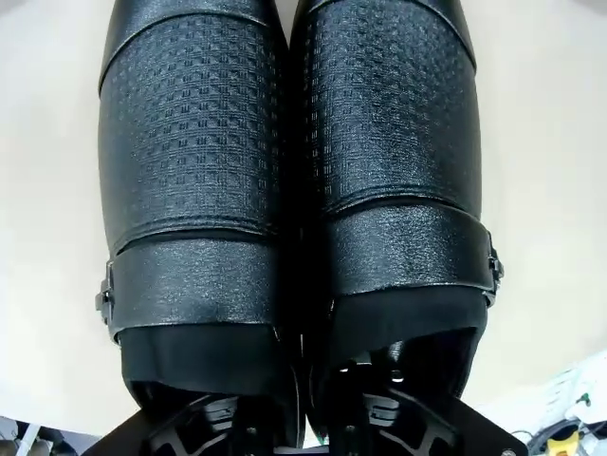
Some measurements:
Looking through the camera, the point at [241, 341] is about 3.4 inches away.
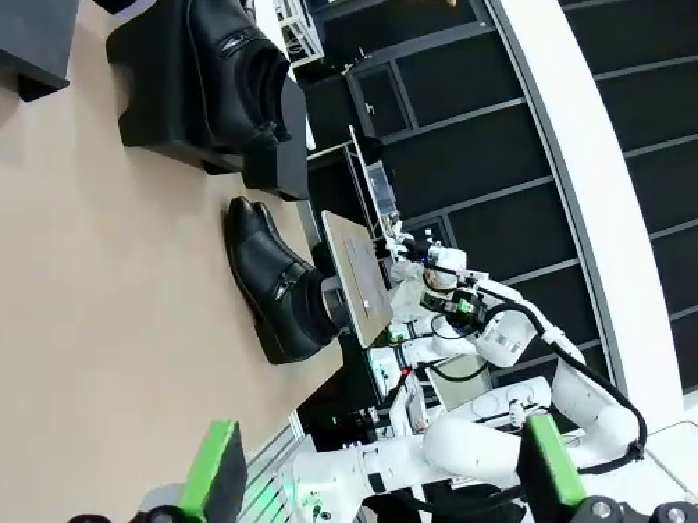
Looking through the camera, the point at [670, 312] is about 165.4 inches away.
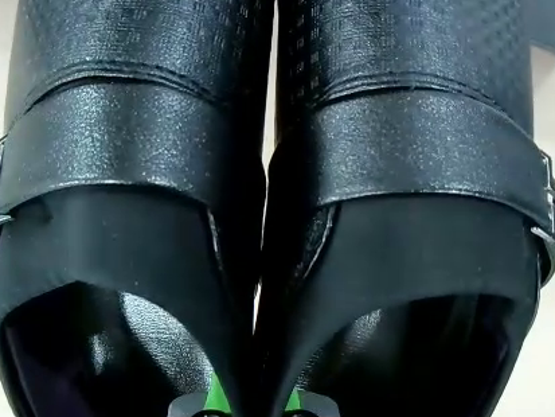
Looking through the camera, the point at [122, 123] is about 3.5 inches away.
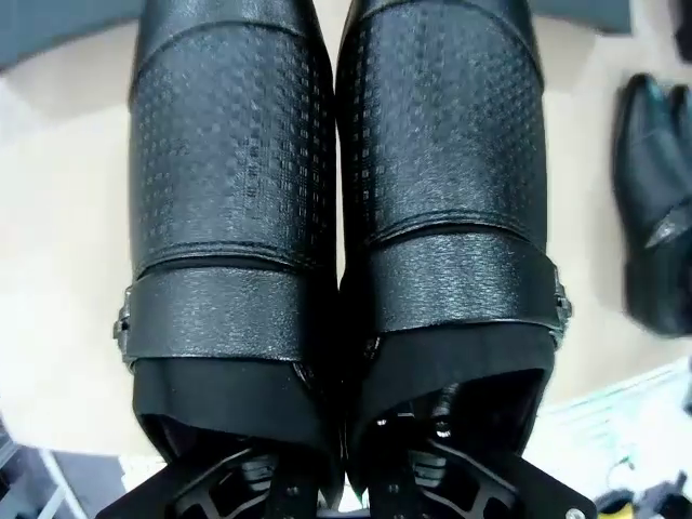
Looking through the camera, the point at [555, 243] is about 13.3 inches away.
